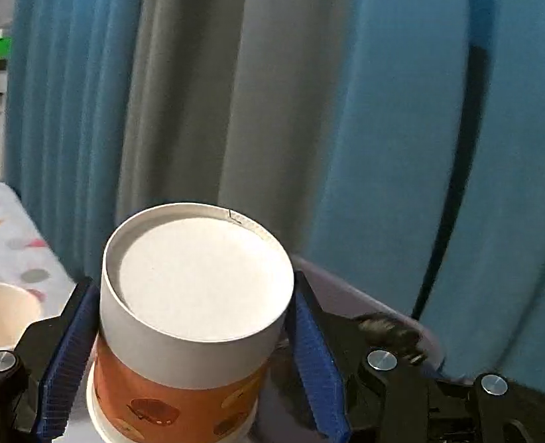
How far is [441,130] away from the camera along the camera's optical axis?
0.334 meters

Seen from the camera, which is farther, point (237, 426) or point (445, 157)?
point (445, 157)

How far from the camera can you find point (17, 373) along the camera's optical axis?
0.063 m

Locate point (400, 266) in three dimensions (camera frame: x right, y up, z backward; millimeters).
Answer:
(129, -46, -388)

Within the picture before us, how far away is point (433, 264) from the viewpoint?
1.248 feet

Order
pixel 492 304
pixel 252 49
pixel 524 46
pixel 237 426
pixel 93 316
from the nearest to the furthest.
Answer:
pixel 93 316, pixel 237 426, pixel 524 46, pixel 492 304, pixel 252 49

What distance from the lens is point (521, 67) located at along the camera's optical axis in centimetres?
26.5

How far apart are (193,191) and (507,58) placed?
385 mm

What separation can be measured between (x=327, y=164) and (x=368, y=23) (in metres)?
0.154

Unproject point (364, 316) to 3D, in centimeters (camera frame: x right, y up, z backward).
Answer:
(9.2, -9.2, -38.3)

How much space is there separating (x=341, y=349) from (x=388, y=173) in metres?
0.316

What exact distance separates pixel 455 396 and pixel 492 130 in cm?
30.4

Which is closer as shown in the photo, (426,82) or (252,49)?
(426,82)

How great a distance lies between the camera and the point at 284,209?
45.9 centimetres

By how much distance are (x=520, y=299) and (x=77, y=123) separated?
27.48 inches

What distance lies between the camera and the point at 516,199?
0.288 meters

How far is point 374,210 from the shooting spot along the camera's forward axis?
395 millimetres

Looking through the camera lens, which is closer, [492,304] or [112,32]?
[492,304]

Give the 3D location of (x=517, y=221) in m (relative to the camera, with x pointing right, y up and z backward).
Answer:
(0.205, -0.005, -0.290)

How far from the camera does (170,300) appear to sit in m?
0.098

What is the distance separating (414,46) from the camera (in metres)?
0.328

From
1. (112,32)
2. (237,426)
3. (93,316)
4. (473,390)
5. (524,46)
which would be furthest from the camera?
(112,32)

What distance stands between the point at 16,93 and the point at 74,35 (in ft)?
1.708
